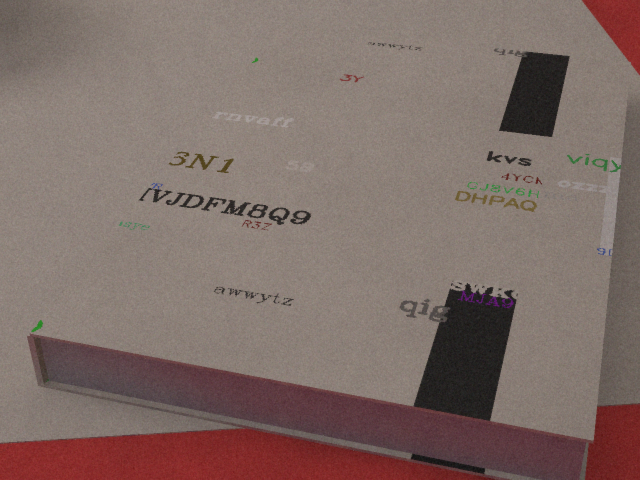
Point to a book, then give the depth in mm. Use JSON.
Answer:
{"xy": [370, 258], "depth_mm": 306}

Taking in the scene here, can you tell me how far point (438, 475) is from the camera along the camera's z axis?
0.857ft

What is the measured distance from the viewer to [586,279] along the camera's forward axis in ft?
0.97

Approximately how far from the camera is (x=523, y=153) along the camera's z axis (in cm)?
35.7

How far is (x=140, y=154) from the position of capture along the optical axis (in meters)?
0.40

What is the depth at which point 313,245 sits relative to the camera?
312 mm

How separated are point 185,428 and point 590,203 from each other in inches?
5.86

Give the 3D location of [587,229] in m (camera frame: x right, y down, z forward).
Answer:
(0.083, -0.003, 0.317)

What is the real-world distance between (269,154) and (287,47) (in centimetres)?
9.2

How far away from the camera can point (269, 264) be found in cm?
30.4

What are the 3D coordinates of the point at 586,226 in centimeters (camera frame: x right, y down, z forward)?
(8.3, -0.4, 31.9)

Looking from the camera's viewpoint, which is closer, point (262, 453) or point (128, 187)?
point (262, 453)

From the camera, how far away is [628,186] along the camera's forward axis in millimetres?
375

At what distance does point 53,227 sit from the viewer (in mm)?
358

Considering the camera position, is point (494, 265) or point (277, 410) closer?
point (277, 410)

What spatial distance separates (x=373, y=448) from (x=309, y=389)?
0.080 ft

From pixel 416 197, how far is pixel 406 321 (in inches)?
2.55

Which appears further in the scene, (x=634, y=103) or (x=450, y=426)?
(x=634, y=103)
